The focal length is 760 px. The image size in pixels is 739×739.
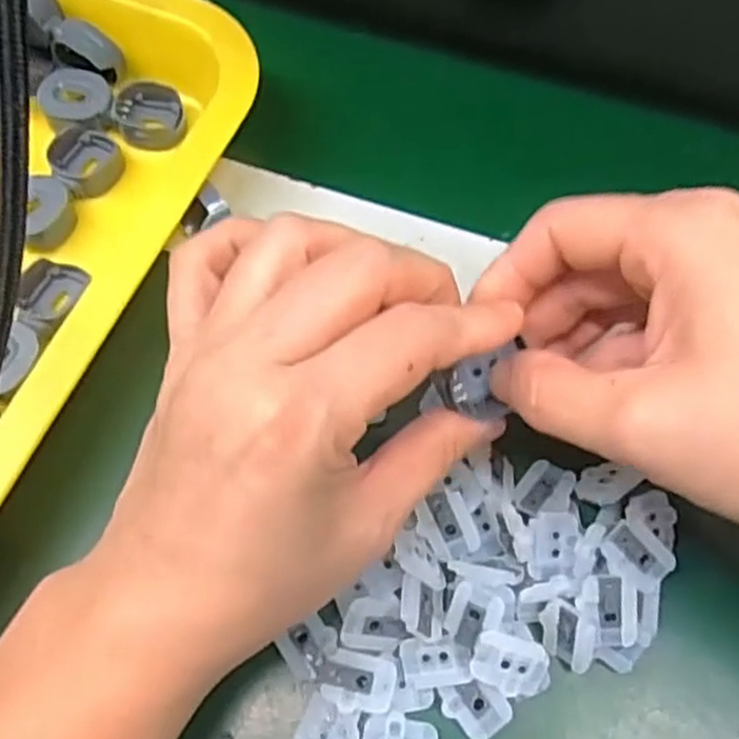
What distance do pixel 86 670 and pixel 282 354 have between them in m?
0.088

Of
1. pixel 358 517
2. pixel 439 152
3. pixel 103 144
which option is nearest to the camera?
pixel 358 517

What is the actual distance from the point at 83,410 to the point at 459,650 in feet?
0.466

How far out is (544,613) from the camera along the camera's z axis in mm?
233

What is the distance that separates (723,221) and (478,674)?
142 millimetres

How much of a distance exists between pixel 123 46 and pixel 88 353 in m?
0.146

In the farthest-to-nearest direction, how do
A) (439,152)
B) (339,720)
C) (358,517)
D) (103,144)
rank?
(439,152) → (103,144) → (339,720) → (358,517)

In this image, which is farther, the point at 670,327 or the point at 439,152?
the point at 439,152

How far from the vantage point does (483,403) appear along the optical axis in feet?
0.733

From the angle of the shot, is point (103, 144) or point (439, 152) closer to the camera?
point (103, 144)

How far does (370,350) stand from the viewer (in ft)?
0.581

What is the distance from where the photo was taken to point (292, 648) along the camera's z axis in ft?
0.769

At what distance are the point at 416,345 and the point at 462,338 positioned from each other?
1.5 cm

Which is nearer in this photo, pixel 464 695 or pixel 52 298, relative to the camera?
pixel 464 695

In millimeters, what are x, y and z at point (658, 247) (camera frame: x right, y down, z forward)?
(66, -28, 174)

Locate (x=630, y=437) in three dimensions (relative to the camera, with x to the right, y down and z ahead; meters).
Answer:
(0.059, 0.015, 0.172)

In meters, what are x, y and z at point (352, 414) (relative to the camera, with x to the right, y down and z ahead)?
(-0.004, 0.010, 0.172)

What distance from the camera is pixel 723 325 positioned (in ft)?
0.539

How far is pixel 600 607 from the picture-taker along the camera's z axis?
8.93 inches

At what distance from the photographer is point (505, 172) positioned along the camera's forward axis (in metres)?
0.351

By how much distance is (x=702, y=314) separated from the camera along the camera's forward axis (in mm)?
167

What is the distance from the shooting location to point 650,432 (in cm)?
16.9

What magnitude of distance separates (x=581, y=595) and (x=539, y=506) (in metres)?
0.030
